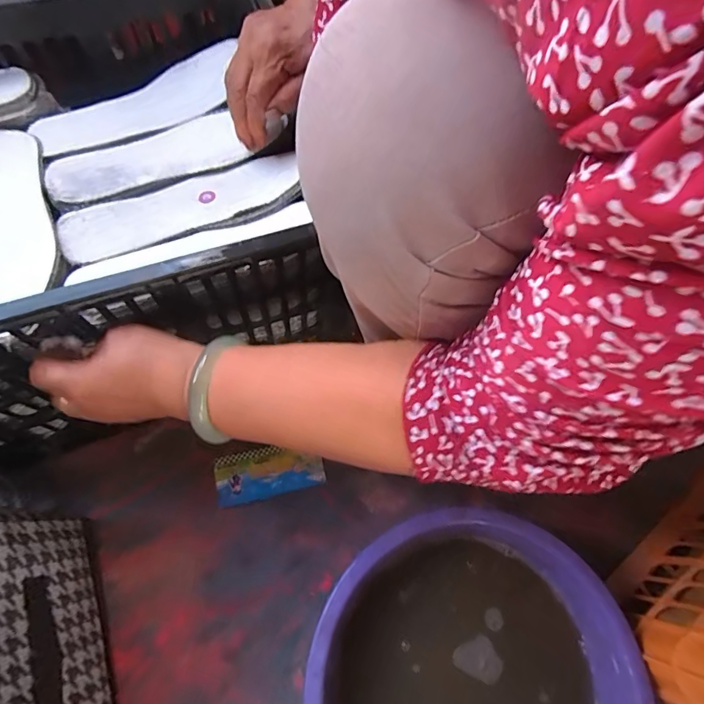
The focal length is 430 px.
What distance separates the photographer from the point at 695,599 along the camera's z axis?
406 mm

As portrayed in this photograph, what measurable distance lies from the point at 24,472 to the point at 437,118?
22.60 inches

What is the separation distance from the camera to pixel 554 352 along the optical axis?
0.528 feet

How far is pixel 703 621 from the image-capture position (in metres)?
0.360

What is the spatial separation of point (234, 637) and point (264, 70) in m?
0.544

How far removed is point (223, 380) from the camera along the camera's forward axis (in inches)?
11.32

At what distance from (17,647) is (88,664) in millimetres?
84

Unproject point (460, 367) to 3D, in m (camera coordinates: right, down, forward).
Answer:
(0.055, 0.008, 0.216)

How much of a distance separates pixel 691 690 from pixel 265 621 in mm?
379

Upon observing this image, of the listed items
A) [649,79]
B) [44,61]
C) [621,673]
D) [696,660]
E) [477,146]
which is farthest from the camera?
[44,61]

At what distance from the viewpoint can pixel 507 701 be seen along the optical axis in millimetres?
395

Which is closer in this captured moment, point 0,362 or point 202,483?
point 0,362

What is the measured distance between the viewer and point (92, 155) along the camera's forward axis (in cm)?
41.0

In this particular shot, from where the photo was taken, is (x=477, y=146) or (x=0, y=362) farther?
(x=0, y=362)

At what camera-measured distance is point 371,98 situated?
0.152 m

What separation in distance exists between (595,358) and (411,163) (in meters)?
0.093

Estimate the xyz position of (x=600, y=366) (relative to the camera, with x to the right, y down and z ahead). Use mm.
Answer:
(86, 5, 149)

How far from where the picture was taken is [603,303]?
135 millimetres

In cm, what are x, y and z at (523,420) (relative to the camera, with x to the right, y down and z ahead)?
(7.6, 3.0, 19.0)

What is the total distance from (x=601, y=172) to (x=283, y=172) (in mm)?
327

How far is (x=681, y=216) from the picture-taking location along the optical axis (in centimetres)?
9.2

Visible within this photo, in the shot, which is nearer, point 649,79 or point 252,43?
point 649,79

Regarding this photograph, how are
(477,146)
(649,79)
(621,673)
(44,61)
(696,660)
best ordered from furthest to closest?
(44,61) > (621,673) > (696,660) > (477,146) > (649,79)
